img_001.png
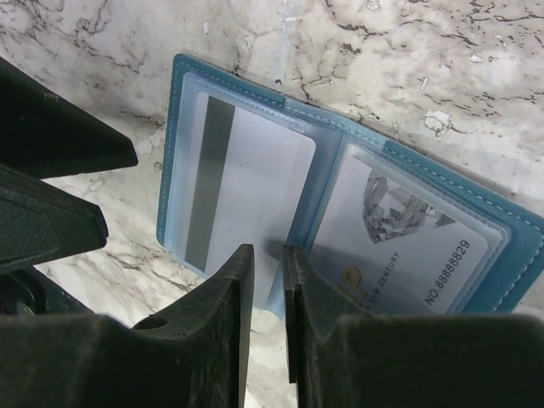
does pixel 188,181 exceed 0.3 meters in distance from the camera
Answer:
nope
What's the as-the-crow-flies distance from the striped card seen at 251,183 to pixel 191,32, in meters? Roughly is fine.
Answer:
approx. 0.07 meters
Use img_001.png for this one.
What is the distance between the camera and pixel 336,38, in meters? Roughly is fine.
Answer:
approx. 0.13 meters
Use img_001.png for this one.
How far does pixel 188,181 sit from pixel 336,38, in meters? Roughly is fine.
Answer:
approx. 0.09 meters
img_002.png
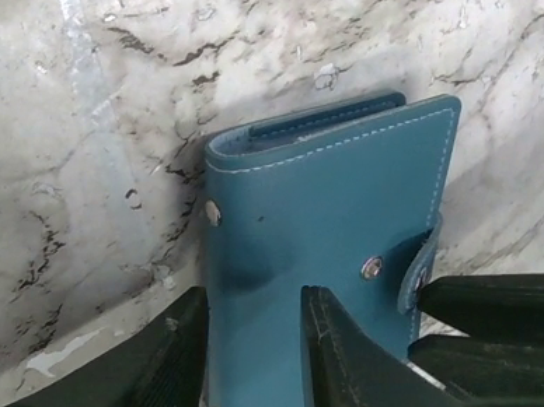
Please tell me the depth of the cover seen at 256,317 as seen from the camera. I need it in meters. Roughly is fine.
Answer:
approx. 0.16 meters
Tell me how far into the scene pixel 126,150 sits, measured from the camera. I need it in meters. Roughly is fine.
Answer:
approx. 0.13 meters
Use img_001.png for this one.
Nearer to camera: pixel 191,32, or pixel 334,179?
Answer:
pixel 334,179
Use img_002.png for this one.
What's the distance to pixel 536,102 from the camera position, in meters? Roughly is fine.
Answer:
approx. 0.25 meters
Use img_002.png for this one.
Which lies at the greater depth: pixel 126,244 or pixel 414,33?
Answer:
pixel 414,33
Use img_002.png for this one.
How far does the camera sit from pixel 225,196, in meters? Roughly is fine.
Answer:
approx. 0.14 meters
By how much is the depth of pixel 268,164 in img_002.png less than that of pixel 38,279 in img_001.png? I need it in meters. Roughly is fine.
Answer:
0.18 meters
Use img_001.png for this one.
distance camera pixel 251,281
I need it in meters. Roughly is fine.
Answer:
approx. 0.12 meters
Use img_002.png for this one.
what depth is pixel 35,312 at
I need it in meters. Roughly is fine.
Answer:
approx. 0.14 meters
